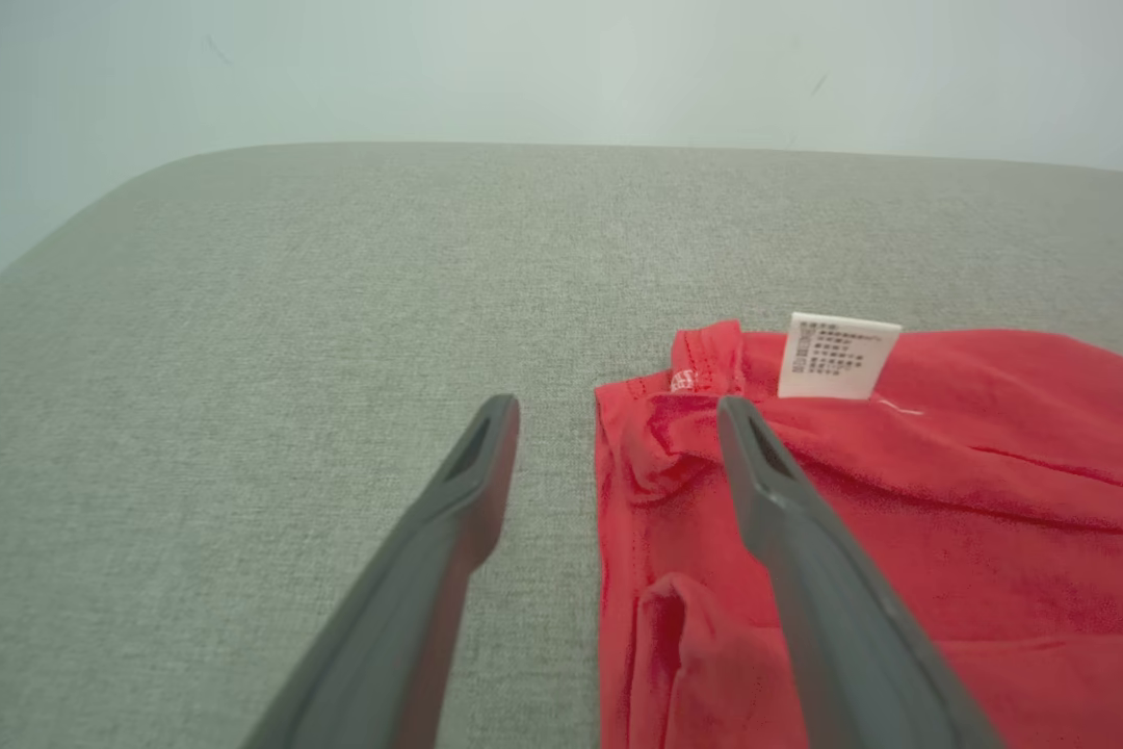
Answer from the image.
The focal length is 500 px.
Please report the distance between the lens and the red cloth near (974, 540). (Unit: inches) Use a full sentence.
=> The red cloth near (974, 540) sits 6 in from the camera.
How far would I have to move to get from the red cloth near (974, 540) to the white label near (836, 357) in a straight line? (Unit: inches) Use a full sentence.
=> The distance separating the red cloth near (974, 540) and the white label near (836, 357) is roughly 3 in.
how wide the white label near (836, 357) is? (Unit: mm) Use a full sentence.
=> To grasp the white label near (836, 357), the gripper must open about 29 mm.
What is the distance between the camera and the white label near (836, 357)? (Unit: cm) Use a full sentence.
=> The white label near (836, 357) lies at roughly 14 cm from the camera.
